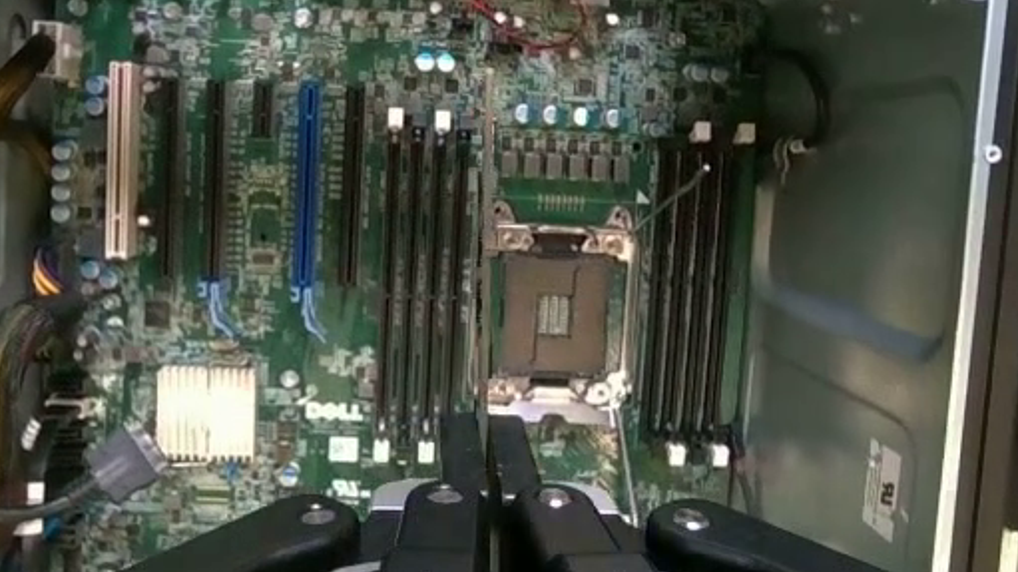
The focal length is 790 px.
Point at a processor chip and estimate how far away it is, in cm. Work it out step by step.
Pixel: (552, 293)
Edge pixels: (552, 376), (559, 258)
Size in the image = √((559 − 552)² + (376 − 258)²) = 118 px
Physical size ≈ 5.5 cm
Depth = focal length × physical size ÷ size in the image = 790 × 5.5 ÷ 118 = 36.8 cm
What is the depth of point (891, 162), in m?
0.270
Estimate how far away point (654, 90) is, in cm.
36.0
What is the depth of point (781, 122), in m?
0.343
